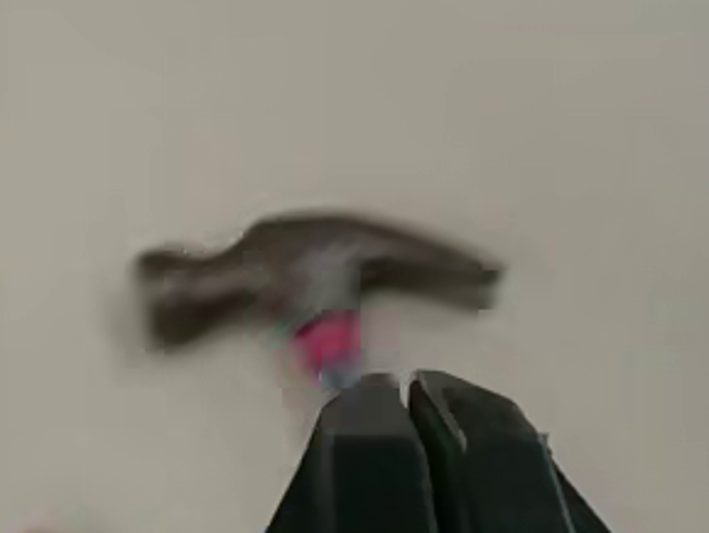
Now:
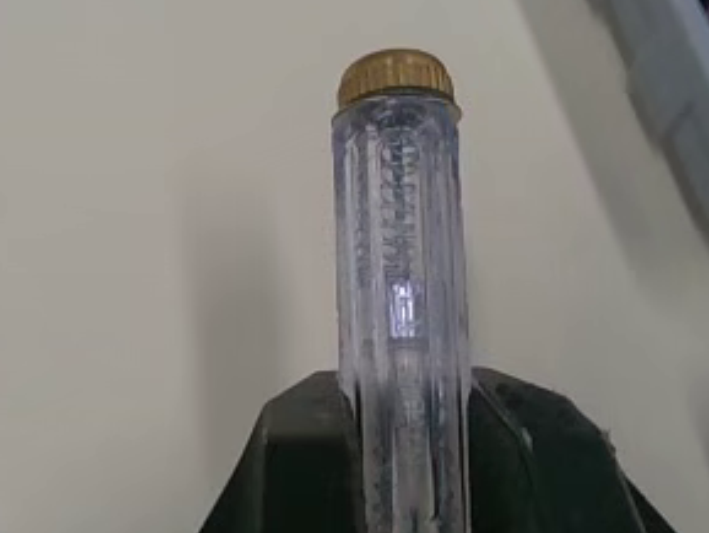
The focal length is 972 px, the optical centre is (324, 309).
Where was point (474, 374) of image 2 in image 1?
on the gripper
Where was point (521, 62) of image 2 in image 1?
out of view
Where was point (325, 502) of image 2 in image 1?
on the gripper
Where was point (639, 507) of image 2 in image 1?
on the gripper
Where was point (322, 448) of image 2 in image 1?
on the gripper
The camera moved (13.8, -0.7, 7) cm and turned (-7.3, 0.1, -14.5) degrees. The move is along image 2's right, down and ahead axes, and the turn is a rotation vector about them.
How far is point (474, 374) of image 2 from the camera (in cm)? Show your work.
Same point in image 1: it moves with the camera, so can't triangulate
Estimated depth ≈ 9.9 cm
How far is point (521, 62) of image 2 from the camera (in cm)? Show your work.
Same point in image 1: out of view, so can't triangulate
Estimated depth ≈ 15.4 cm
